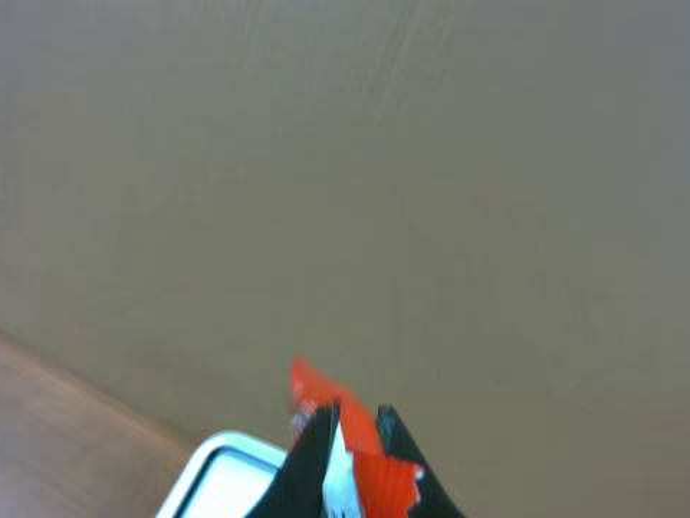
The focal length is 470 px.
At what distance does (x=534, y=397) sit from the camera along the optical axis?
1.025ft

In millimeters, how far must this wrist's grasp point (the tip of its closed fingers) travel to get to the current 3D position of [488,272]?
224

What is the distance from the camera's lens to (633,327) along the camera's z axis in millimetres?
279

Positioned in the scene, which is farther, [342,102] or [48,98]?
[48,98]

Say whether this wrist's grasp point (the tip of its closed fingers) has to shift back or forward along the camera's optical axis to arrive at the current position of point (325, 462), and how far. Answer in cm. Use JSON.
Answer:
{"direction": "back", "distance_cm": 2.5}

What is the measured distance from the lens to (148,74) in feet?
1.094

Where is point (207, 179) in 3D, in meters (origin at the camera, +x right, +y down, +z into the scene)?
(-0.100, -0.058, 0.343)

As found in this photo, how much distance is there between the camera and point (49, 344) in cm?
45.0

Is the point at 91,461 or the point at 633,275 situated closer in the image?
the point at 633,275

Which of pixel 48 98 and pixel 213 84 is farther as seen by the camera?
pixel 48 98

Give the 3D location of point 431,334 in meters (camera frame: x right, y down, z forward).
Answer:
(0.061, 0.052, 0.323)

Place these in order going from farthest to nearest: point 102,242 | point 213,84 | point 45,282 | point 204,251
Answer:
point 45,282, point 102,242, point 204,251, point 213,84

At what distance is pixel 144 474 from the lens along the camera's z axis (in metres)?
0.388

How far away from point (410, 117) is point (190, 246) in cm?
19.6

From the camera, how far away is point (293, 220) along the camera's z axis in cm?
33.1

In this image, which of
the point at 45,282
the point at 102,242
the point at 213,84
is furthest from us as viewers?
the point at 45,282

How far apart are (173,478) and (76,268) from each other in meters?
0.198

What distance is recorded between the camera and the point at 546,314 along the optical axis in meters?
0.293

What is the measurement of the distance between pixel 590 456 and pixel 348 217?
23.2 centimetres

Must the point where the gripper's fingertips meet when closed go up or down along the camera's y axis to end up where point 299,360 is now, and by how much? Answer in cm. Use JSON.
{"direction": "down", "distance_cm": 4.4}

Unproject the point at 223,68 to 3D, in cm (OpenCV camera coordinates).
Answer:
(-8.1, -12.8, 31.4)

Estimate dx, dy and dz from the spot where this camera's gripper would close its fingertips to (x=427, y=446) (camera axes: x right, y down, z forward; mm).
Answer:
(60, 108, 256)

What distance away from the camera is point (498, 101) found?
0.266 metres

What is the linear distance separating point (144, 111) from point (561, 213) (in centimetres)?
29.5

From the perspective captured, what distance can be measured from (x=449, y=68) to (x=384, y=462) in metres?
0.252

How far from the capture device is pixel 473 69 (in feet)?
0.871

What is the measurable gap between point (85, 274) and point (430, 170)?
1.019 ft
